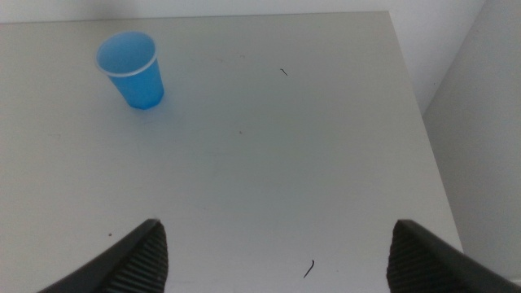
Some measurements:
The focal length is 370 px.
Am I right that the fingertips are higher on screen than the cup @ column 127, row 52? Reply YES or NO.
NO.

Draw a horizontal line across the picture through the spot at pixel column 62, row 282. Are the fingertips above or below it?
Above.

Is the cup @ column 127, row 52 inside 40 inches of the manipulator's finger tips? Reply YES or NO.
YES.

